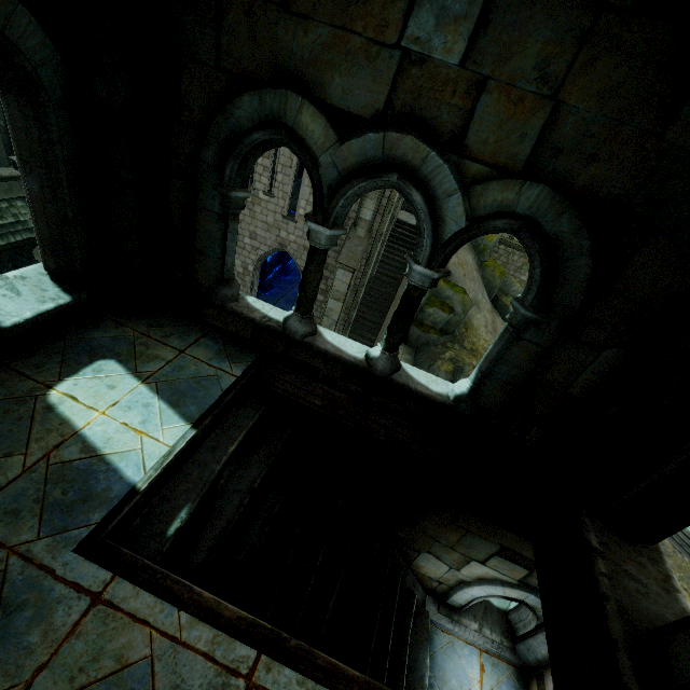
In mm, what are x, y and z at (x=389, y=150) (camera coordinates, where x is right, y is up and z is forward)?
(326, 1418, 2514)

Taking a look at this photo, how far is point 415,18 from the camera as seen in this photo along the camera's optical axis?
2.14 metres

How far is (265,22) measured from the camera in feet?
7.80

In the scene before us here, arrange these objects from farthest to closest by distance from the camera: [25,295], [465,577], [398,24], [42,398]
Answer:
1. [465,577]
2. [25,295]
3. [42,398]
4. [398,24]

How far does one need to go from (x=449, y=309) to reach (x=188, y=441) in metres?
20.4

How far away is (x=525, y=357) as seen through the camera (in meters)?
3.00

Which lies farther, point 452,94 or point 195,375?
point 195,375

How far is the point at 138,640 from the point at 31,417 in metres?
1.77

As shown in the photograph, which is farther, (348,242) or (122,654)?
(348,242)

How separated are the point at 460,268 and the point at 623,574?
2217 cm

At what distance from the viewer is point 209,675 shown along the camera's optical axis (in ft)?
5.85

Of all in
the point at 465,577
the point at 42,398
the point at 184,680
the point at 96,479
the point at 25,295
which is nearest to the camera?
the point at 184,680

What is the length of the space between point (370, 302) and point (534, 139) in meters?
17.3

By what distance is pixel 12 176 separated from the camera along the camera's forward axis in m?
15.1

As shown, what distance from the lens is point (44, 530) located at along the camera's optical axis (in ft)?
6.75

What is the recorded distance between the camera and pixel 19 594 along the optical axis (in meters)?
1.82

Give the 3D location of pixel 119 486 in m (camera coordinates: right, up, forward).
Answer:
(-1.54, -0.97, 2.36)

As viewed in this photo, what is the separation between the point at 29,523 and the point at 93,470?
1.34ft

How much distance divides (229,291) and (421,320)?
62.5 ft

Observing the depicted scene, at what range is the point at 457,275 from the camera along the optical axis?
2270cm

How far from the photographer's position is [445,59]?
2.20 m

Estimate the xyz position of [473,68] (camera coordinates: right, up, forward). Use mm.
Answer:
(813, 1744, 2176)
